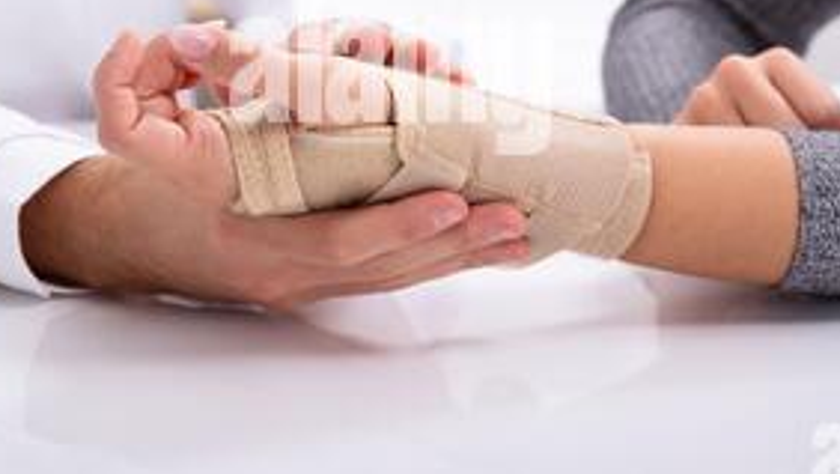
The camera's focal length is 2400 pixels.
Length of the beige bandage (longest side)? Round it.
Around 17cm.
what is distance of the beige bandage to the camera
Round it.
Around 97cm.
